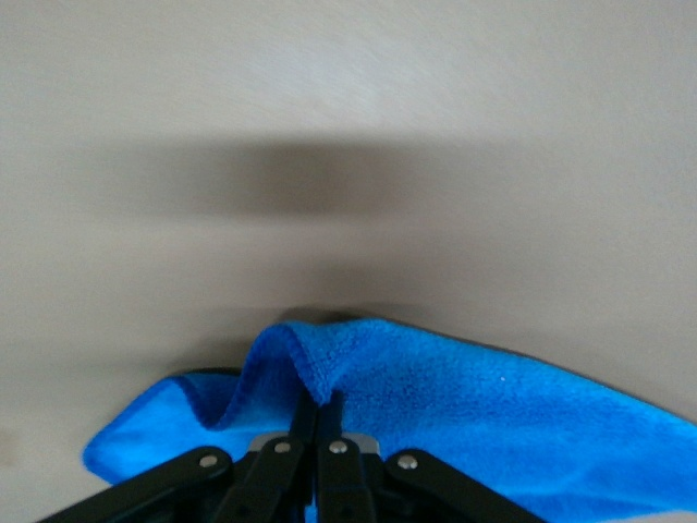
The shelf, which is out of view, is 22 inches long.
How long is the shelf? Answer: The shelf is 22 inches long.
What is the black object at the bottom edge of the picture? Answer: It is the gripper that the camera is mounted with.
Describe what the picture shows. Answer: A black gripper is holding a bright blue fuzzy cloth against a plain pale surface with soft shadows on it.
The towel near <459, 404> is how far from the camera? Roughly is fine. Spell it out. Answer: eighteen centimetres
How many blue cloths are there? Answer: Just one.
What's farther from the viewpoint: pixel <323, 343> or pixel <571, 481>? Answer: pixel <571, 481>
